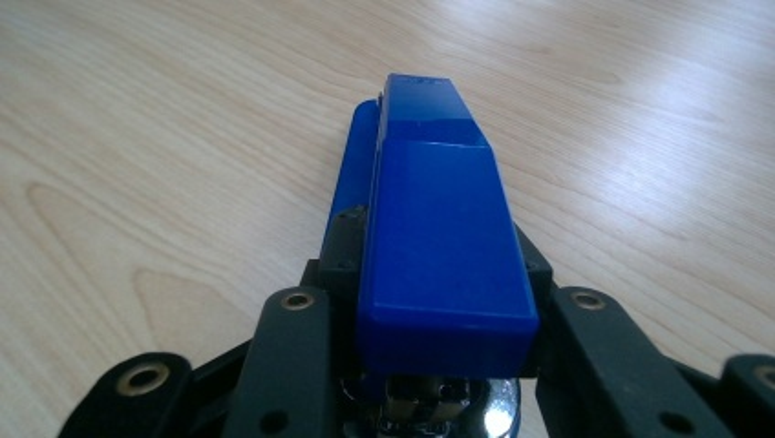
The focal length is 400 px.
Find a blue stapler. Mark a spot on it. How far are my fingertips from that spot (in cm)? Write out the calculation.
Where the fingertips would meet: pixel (418, 241), depth ≈ 11.2 cm
Blue stapler: pixel (430, 219), depth ≈ 7.8 cm
Ahead = object depth − fingertip depth = 7.8 − 11.2 = -3.4 cm
Right of the fingertips ≈ 0.0 cm
Down from the fingertips ≈ -0.6 cm
Straight-line distance = √(ahead² + right² + down²) = √((-3.4)² + 0.0² + (-0.6)²) = 3.5 cm
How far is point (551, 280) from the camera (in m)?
0.08
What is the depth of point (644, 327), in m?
0.13
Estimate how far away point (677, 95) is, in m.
0.21
